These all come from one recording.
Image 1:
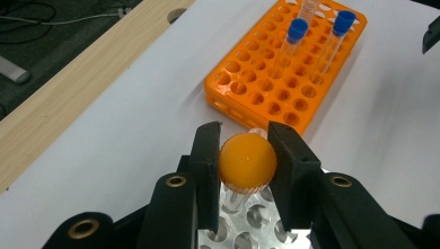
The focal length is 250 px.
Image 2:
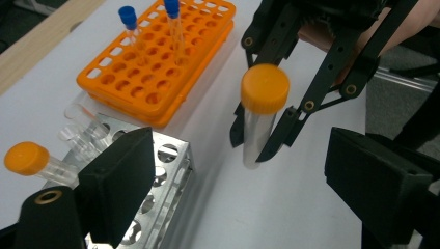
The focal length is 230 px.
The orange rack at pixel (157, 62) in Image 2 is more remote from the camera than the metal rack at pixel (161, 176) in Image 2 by 10.0 centimetres.
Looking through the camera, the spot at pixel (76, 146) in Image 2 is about 18.4 centimetres away.
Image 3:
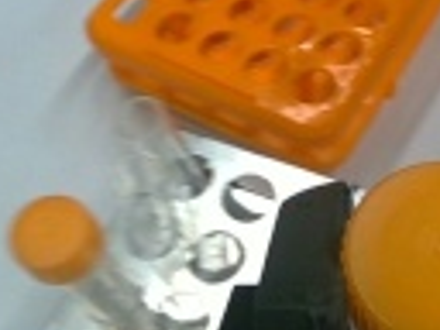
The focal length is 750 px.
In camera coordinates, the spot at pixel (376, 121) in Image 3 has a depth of 34.6 centimetres.
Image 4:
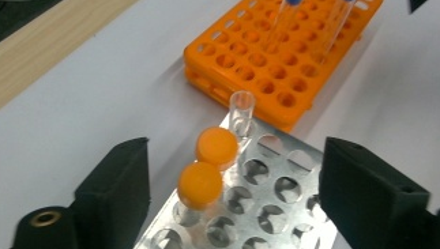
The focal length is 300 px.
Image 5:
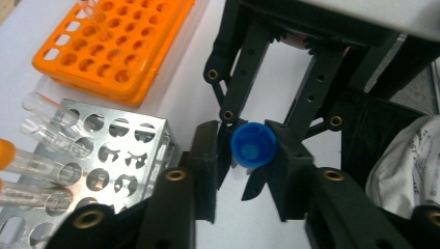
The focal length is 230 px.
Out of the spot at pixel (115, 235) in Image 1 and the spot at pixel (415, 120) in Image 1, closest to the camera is the spot at pixel (115, 235) in Image 1.
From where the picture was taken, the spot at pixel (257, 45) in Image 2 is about 14.2 centimetres away.
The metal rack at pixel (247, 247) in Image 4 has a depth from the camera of 17.2 centimetres.
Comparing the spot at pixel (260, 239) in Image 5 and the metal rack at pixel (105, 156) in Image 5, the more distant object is the spot at pixel (260, 239) in Image 5.
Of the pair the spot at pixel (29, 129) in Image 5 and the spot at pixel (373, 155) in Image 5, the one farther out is the spot at pixel (373, 155) in Image 5.
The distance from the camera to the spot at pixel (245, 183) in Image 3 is 25.5 centimetres.
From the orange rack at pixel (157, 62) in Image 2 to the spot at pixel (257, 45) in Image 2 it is 19.0 centimetres.
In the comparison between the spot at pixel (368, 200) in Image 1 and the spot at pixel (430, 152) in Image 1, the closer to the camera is the spot at pixel (368, 200) in Image 1.
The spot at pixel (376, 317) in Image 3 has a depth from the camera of 7.7 centimetres.
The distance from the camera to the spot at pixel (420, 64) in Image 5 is 44.0 centimetres.
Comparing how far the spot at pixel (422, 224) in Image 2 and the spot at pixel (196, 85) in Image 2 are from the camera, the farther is the spot at pixel (196, 85) in Image 2.
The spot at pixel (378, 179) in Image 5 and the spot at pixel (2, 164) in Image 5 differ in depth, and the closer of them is the spot at pixel (2, 164) in Image 5.
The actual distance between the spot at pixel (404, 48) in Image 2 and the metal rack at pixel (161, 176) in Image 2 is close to 174.7 centimetres.
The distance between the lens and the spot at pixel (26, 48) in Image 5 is 31.5 centimetres.
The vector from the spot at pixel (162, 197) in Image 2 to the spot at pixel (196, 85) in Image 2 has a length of 19.5 centimetres.
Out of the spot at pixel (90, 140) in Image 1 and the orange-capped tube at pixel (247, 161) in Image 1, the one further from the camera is the spot at pixel (90, 140) in Image 1.
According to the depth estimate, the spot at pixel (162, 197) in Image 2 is 18.7 centimetres from the camera.
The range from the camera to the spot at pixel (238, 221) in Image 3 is 24.8 centimetres.
